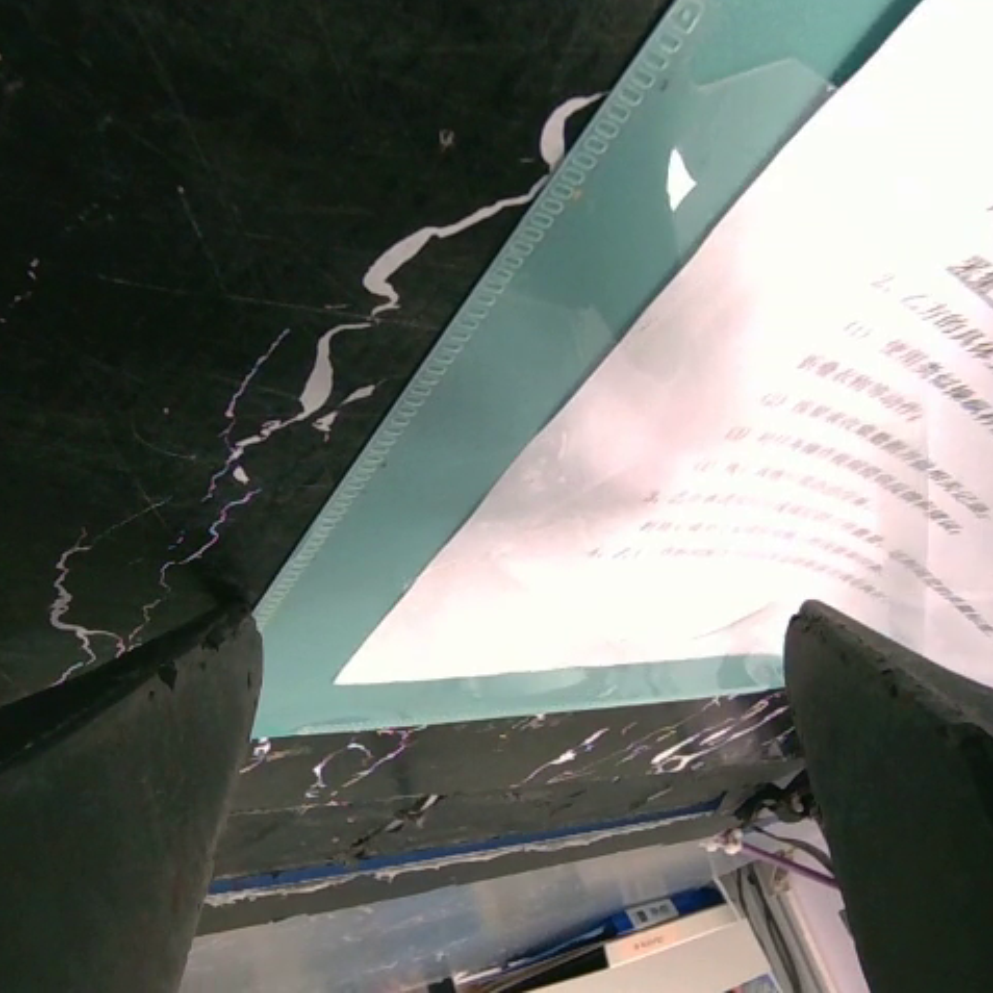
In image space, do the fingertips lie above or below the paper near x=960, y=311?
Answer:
below
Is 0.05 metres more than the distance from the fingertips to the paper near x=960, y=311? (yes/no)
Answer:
no
